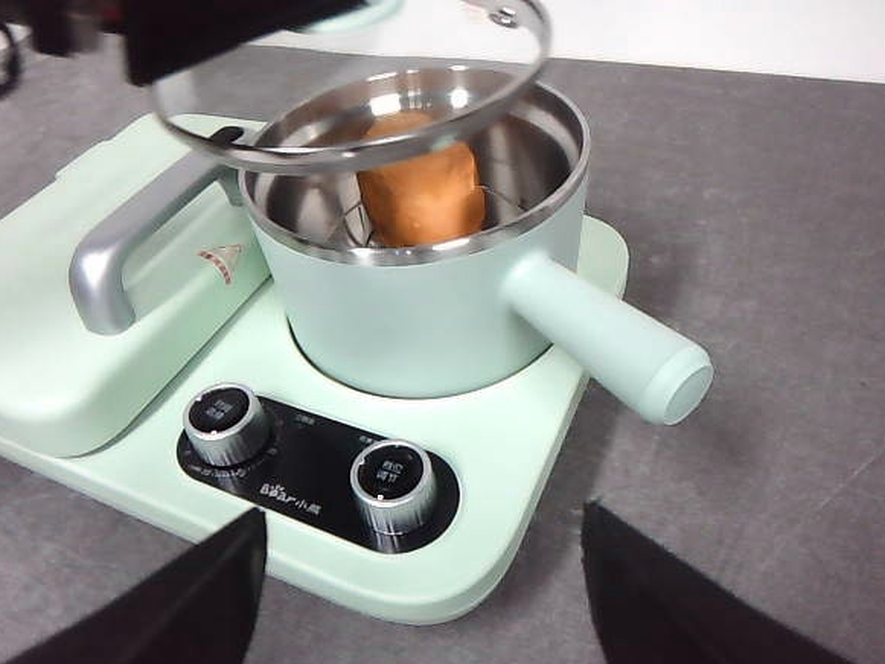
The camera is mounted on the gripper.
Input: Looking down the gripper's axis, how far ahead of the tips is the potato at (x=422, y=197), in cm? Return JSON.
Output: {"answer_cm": 20.1}
